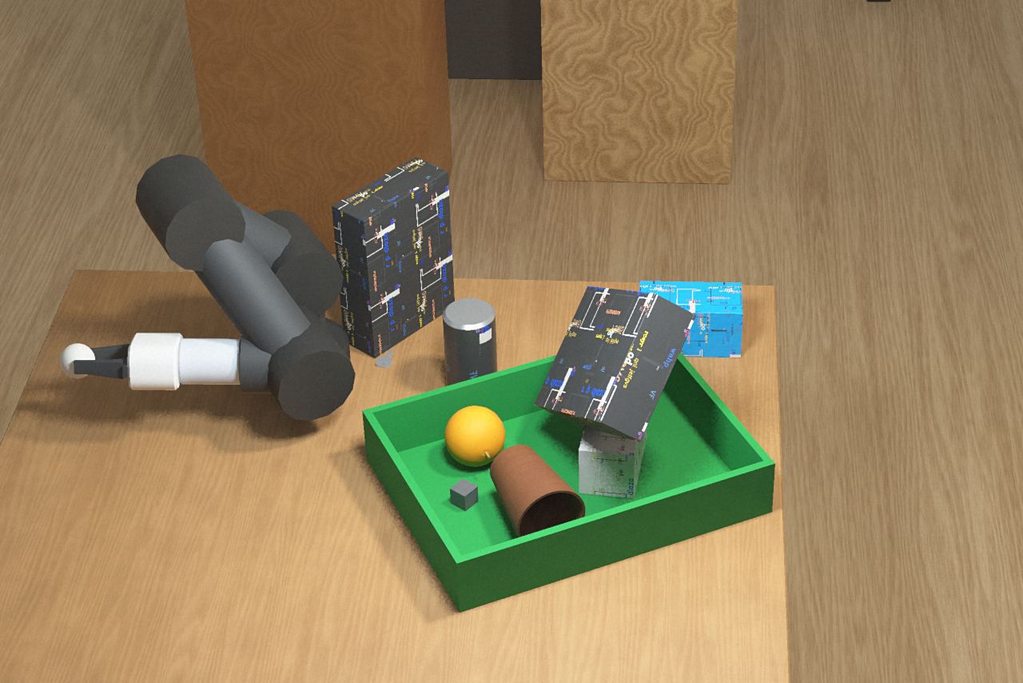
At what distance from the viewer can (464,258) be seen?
13.357 ft

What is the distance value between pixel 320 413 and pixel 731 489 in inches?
20.31

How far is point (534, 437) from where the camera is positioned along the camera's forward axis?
261.4cm

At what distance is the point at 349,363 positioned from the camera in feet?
8.42

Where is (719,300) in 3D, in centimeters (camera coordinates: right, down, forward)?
(26.8, -5.3, 272.0)

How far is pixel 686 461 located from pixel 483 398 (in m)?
0.26

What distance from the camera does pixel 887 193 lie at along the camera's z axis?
4.22 meters

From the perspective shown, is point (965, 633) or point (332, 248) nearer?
point (965, 633)

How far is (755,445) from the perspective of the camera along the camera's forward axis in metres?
2.48

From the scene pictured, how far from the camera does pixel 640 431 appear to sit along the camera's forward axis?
2.40m

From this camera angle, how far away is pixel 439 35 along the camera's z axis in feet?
13.32

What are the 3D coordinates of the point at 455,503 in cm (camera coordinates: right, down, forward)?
(-6.7, 19.3, 251.3)

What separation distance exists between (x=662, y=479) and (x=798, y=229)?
1.67 meters

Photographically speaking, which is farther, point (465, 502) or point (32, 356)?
point (32, 356)

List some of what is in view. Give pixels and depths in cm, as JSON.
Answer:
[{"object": "box", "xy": [615, 361], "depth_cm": 240.9}, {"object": "key", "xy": [385, 361], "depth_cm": 274.9}]

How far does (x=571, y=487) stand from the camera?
99.87 inches

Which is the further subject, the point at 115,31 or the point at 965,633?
the point at 115,31

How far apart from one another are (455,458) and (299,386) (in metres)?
0.21
